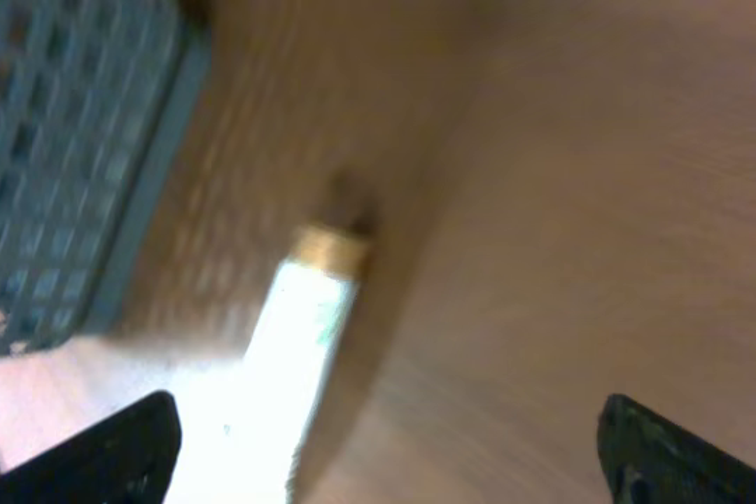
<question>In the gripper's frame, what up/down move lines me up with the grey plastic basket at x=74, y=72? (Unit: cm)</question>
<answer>Up: 5.2 cm</answer>
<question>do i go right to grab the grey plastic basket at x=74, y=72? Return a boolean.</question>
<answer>False</answer>
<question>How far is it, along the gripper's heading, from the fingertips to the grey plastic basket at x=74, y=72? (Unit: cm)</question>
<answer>31.3 cm</answer>
